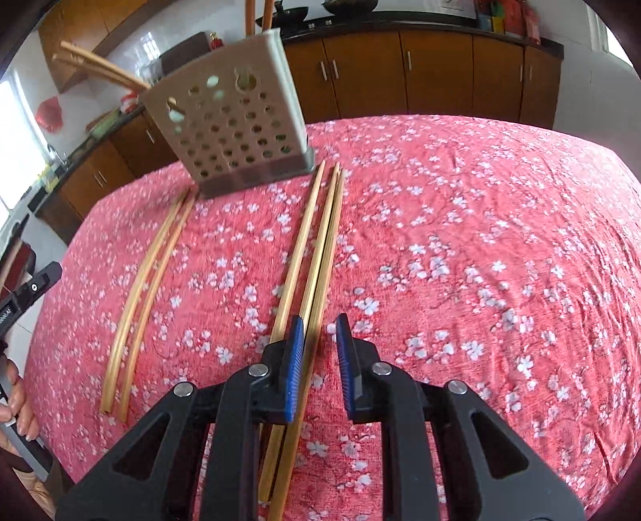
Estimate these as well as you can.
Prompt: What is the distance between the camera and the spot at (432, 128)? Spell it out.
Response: Twenty-five centimetres.

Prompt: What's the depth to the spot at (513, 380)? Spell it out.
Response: Nine centimetres.

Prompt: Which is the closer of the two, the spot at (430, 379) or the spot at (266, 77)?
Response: The spot at (430, 379).

